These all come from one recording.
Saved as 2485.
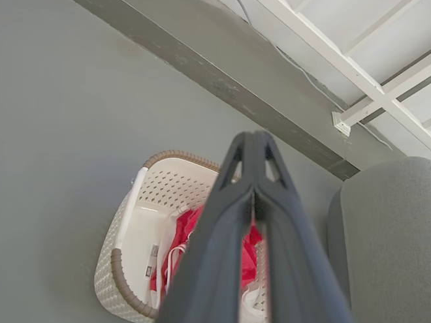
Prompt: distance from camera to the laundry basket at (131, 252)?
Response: approx. 539 mm

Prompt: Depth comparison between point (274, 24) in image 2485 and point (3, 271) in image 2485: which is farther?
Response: point (274, 24) in image 2485

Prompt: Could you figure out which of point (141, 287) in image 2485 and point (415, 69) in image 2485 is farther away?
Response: point (415, 69) in image 2485

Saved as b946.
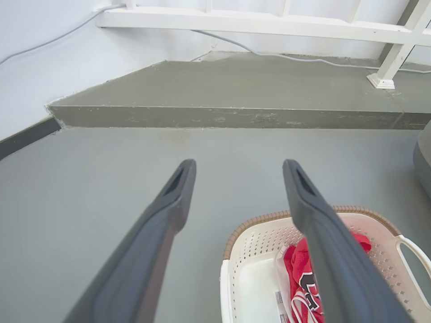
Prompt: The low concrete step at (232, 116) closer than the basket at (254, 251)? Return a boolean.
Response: false

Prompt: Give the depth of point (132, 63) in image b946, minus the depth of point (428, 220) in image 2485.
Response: 113 mm

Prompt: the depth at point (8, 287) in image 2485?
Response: approx. 427 mm

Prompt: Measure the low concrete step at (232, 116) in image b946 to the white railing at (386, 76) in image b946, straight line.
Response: approx. 531 mm

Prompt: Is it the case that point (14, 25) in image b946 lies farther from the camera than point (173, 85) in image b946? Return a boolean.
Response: false

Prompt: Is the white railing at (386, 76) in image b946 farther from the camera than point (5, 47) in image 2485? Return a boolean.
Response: true

